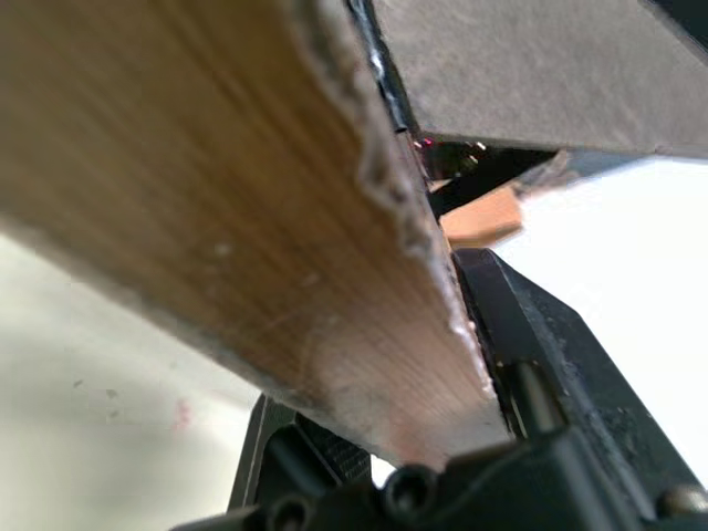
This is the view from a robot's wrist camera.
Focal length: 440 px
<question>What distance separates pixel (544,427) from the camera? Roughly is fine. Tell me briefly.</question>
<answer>Pixel (544,427) sits 7 centimeters from the camera.</answer>
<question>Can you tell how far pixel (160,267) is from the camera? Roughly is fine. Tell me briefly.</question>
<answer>The depth of pixel (160,267) is 5 centimeters.</answer>
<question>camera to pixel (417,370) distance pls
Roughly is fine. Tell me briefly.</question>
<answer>The z-distance from the camera to pixel (417,370) is 8 centimeters.</answer>
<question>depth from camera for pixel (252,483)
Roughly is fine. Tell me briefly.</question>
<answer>The camera is separated from pixel (252,483) by 8 centimeters.</answer>
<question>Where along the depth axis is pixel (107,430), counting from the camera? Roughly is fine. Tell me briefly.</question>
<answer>The camera depth at pixel (107,430) is 20 centimeters.</answer>
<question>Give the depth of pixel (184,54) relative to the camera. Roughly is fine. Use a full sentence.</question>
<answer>The distance from the camera to pixel (184,54) comes out to 4 centimeters.</answer>
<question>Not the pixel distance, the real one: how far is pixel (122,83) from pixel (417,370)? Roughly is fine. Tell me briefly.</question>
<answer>distance from pixel (122,83) to pixel (417,370) is roughly 7 centimeters</answer>
